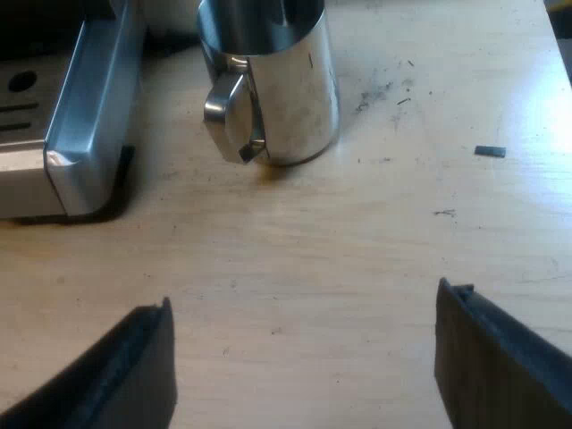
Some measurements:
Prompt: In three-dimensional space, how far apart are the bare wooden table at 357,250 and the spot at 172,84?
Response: 208mm

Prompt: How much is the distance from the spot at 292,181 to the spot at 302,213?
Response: 27mm

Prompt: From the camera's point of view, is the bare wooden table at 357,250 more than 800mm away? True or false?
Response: false

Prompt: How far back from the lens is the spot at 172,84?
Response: 423mm

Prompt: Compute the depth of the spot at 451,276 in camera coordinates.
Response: 300mm

